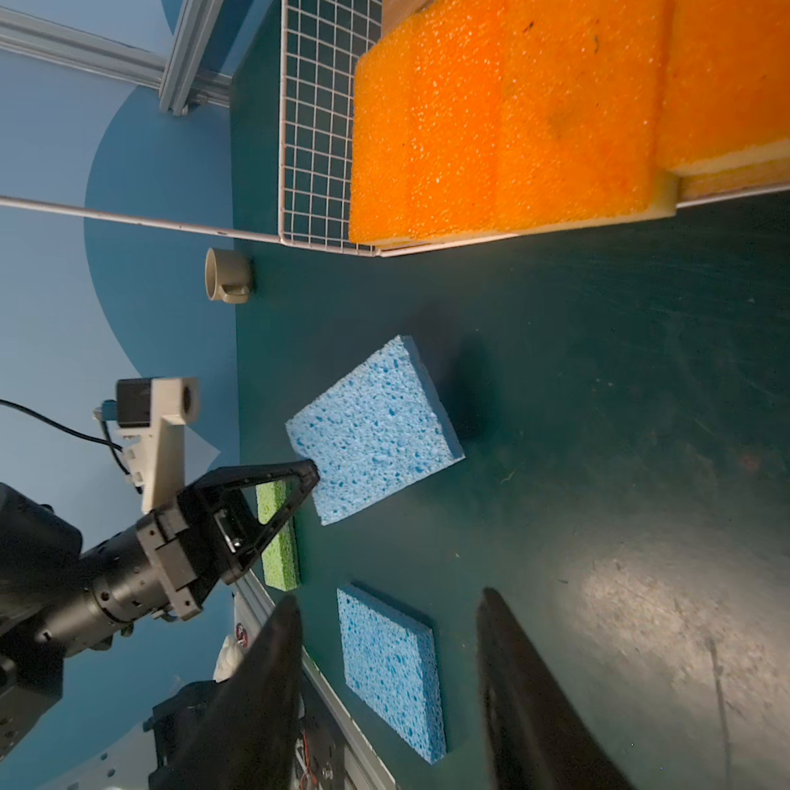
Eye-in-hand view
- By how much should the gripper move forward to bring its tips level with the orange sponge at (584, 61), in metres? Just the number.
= 0.129
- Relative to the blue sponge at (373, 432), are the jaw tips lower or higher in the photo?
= lower
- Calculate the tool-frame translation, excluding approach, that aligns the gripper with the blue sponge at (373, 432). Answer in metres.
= 0.001 to the left / 0.076 down
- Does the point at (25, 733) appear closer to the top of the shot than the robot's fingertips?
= no
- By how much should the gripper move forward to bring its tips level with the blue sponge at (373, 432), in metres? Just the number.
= 0.169
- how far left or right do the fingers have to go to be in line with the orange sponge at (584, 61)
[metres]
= 0.077 to the right
